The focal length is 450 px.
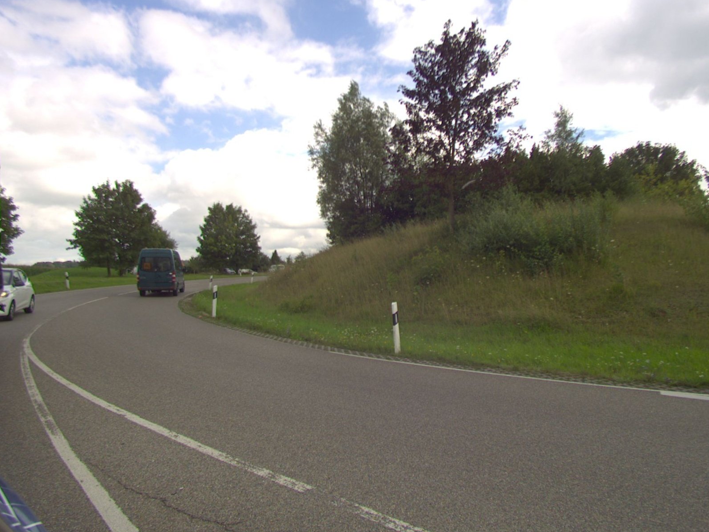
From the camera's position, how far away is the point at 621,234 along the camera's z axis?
1511 cm

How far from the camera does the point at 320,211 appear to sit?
28735mm

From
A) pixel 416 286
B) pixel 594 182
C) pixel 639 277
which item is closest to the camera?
pixel 639 277

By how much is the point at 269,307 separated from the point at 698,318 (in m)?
14.8

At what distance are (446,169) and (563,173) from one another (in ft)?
41.7

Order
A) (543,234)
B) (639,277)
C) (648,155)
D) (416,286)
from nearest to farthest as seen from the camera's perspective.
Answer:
(639,277)
(543,234)
(416,286)
(648,155)

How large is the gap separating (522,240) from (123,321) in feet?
42.6

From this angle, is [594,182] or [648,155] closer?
[594,182]

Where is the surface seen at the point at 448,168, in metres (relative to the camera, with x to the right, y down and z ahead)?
(3.46, -3.48, 16.37)

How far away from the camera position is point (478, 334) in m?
11.4

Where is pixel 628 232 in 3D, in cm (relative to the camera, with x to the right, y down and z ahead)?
(924, -108, 1510)

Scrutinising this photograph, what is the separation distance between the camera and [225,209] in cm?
6870

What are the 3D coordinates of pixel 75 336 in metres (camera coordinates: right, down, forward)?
(-6.49, 1.59, 10.31)

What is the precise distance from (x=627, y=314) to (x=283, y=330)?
8.94 m

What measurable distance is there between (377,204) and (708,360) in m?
23.0

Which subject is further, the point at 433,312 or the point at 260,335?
the point at 433,312

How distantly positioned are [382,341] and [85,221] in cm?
4773

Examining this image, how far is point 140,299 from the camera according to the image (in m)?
23.2

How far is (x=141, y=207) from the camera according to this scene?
51.6 m

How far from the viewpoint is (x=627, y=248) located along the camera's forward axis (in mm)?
13852

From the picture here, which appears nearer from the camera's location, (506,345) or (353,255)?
(506,345)

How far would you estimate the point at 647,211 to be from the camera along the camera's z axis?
16.9 meters

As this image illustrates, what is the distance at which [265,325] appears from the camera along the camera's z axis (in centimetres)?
1305
